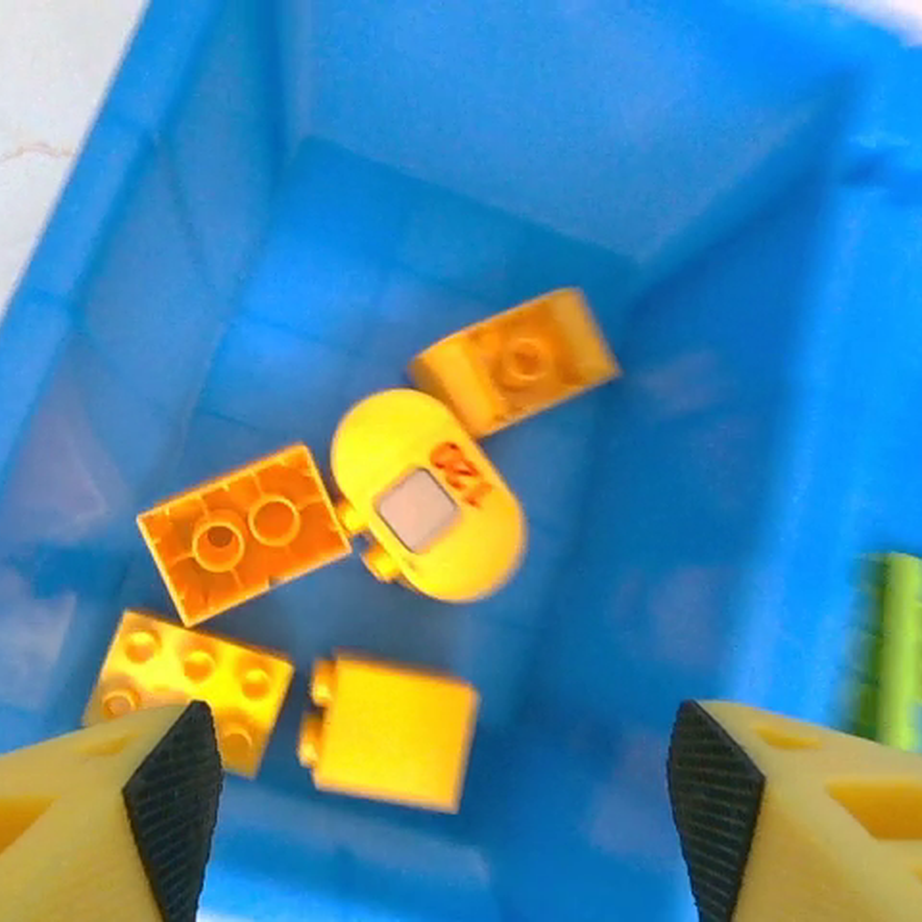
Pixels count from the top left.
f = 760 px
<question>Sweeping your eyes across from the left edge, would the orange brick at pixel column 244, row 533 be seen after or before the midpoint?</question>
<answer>before</answer>
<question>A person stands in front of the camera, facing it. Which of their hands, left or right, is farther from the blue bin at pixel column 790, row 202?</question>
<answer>right</answer>
